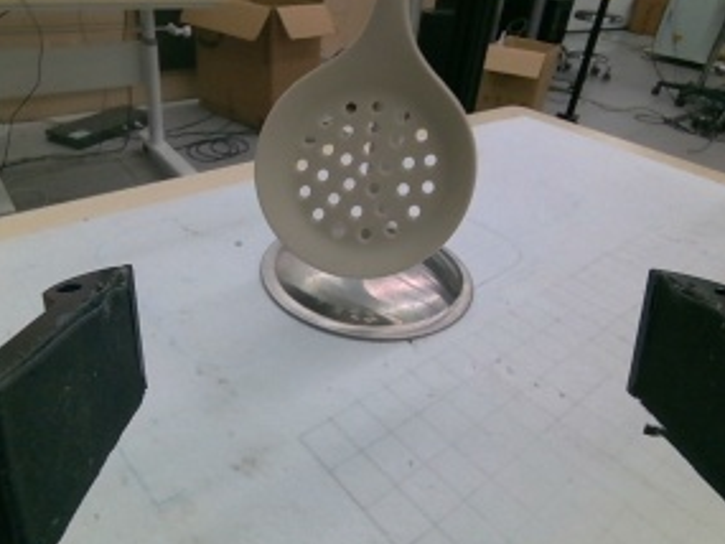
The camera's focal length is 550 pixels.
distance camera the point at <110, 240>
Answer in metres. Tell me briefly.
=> The camera is separated from the point at <110, 240> by 0.390 metres.
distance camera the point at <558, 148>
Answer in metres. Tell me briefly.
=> The camera is separated from the point at <558, 148> by 0.677 metres.
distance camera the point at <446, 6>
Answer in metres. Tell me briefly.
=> The camera is separated from the point at <446, 6> by 3.477 metres.
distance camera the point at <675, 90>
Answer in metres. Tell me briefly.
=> The camera is separated from the point at <675, 90> by 3.864 metres.
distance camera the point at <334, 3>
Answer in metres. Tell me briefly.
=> The camera is separated from the point at <334, 3> by 2.690 metres.
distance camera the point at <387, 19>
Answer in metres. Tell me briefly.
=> The camera is separated from the point at <387, 19> by 0.262 metres.
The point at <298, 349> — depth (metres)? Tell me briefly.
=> The estimated depth of the point at <298, 349> from the camera is 0.318 metres.
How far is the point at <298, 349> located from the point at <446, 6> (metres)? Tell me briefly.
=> Taking depth into account, the point at <298, 349> and the point at <446, 6> are 3.639 metres apart.
